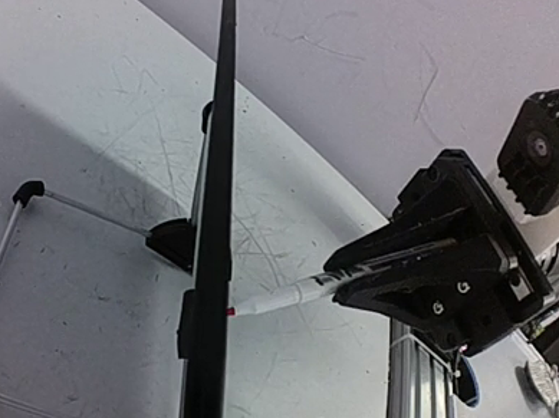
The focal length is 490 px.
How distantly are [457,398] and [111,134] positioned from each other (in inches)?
19.07

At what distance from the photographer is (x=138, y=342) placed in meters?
0.30

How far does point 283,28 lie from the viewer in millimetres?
691

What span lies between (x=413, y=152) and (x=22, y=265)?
60.2 cm

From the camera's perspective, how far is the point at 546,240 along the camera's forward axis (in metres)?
0.22

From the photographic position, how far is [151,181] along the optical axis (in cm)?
41.5

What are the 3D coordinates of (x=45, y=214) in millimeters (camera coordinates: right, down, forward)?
(-160, 3, 309)

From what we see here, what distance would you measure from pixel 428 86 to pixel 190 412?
2.259 ft

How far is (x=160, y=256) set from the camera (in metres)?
0.36

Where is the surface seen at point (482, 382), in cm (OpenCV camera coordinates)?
(29.3, 23.9, 62.7)

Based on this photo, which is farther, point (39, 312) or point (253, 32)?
point (253, 32)

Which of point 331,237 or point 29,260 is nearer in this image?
point 29,260

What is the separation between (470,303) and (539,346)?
1.10 meters

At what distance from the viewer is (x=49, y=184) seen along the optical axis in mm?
329

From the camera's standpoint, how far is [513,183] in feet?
0.69

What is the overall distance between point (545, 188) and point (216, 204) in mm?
157

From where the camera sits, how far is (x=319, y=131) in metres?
0.75

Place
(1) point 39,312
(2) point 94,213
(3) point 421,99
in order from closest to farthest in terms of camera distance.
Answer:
(1) point 39,312 < (2) point 94,213 < (3) point 421,99

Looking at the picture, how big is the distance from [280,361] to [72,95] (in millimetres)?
300

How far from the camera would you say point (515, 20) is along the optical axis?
62.0cm

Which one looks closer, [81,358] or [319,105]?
[81,358]

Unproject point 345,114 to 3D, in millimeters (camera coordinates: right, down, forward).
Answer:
(101, -142, 725)

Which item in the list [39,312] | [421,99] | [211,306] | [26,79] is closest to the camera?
[211,306]
